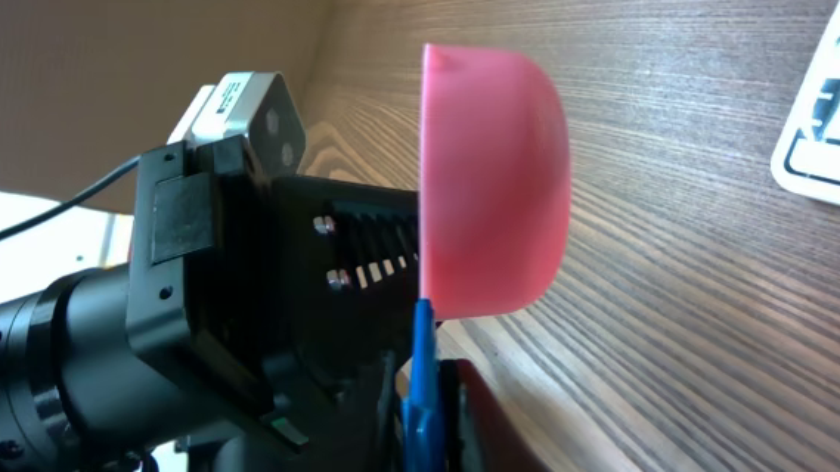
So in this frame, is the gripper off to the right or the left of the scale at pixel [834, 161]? left
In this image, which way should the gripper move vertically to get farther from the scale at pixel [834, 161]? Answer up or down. down
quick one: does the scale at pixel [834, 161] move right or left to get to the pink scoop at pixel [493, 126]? left
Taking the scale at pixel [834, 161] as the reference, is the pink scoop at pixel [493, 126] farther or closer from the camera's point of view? closer
